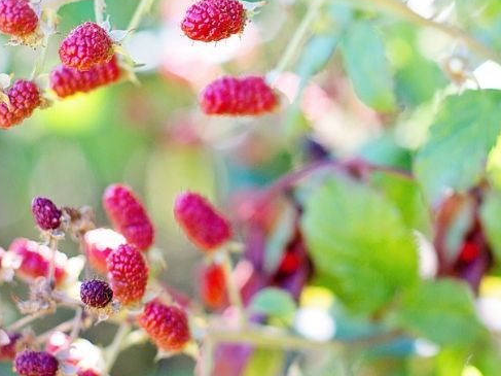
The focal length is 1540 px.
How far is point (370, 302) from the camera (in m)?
0.552
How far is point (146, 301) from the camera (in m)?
0.464
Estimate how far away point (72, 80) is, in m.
0.464
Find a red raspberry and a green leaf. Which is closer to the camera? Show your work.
Red raspberry: pixel (238, 97), depth ≈ 48.9 cm
Green leaf: pixel (358, 242), depth ≈ 54.6 cm
Depths: 48.9 < 54.6
Closer to the camera: red raspberry
